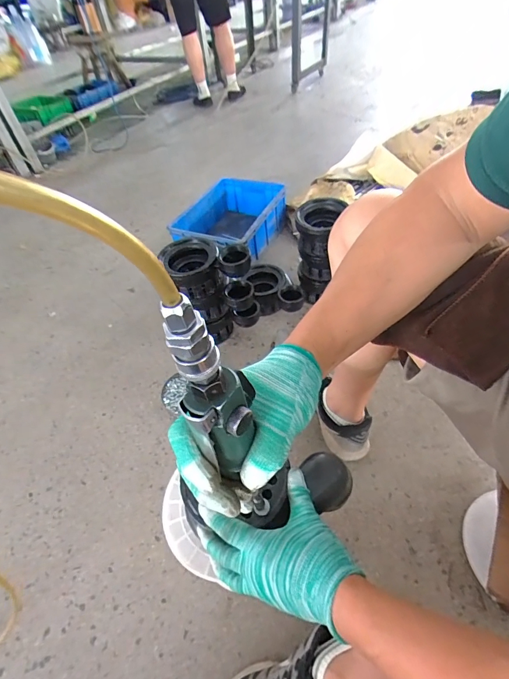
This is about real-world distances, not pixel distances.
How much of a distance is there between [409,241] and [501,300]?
0.150 meters

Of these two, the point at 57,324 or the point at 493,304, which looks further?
the point at 57,324

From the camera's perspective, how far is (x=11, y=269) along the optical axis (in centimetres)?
126.7

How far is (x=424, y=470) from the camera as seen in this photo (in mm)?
710

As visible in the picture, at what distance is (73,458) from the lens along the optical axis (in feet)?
2.591

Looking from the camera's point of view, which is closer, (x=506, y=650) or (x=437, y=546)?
(x=506, y=650)

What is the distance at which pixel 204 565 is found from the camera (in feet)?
1.470

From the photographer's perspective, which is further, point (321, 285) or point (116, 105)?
point (116, 105)

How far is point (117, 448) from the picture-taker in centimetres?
80.1

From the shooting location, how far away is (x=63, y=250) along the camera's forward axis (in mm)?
1374

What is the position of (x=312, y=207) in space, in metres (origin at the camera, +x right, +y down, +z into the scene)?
(0.151, -0.346, 0.906)

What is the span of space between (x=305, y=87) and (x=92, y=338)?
2.347 metres

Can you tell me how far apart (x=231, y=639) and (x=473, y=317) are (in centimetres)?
60.8

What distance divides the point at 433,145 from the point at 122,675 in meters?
1.618

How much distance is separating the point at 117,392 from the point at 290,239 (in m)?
0.812

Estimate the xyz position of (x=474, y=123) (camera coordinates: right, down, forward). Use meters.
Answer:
(0.758, -0.744, 1.193)

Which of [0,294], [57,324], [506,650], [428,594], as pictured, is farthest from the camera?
[0,294]

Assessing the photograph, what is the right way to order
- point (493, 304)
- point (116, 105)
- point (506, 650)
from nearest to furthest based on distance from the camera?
point (506, 650)
point (493, 304)
point (116, 105)

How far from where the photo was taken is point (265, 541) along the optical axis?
0.364 metres

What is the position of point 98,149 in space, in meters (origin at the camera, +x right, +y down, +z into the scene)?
(-0.905, -1.097, 2.007)

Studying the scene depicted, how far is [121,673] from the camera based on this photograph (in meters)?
0.545

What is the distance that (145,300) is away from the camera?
111.9cm

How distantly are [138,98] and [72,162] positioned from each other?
30.08 inches
